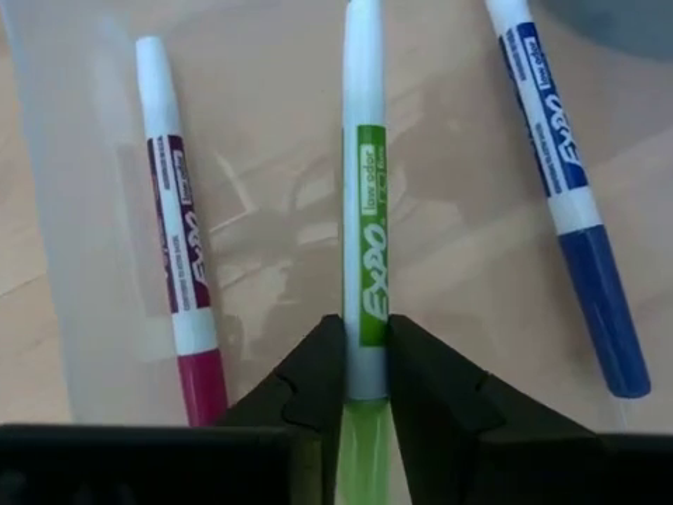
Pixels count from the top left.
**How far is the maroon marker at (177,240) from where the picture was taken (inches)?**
Somewhere near 4.7 inches.

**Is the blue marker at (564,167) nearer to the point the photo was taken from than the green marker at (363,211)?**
no

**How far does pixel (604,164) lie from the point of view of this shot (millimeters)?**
About 144 millimeters.

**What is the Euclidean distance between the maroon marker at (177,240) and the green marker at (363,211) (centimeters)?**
5.2 centimeters

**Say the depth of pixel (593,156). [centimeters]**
Close to 14.4 centimeters.

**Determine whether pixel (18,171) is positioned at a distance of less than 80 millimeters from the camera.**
no

